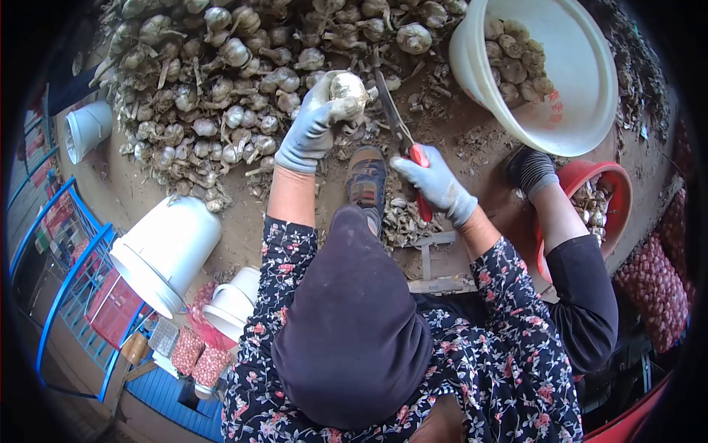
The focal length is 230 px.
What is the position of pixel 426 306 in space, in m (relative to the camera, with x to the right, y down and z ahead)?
(0.138, 0.148, 0.403)

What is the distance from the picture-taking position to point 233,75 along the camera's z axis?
0.33m

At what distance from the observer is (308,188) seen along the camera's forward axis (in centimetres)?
31.1

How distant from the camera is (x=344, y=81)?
0.22 metres

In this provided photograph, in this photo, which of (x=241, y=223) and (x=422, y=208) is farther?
(x=241, y=223)

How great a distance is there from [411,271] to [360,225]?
1.519ft

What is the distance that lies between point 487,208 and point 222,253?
98.8 centimetres

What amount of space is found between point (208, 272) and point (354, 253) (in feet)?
3.45

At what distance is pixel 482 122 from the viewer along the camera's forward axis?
387 millimetres

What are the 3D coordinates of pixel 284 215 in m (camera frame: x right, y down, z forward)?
(-0.095, -0.019, 0.297)

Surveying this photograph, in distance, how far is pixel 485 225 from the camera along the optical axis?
27.1cm

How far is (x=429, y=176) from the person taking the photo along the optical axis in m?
0.27

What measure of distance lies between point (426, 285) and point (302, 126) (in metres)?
0.40

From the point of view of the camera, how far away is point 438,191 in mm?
272

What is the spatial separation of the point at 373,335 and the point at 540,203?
0.41 meters

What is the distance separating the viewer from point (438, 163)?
0.920 feet

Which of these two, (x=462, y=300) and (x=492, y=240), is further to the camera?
(x=462, y=300)

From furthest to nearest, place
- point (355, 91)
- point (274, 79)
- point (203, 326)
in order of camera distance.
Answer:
point (203, 326) > point (274, 79) > point (355, 91)

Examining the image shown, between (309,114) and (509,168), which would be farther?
(509,168)

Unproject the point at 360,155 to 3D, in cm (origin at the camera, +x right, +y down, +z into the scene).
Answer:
(1.2, -16.0, 47.2)

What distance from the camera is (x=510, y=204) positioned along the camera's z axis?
0.49 metres

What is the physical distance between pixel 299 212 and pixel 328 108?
0.481 ft

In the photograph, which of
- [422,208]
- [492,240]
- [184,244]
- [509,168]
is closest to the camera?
[492,240]
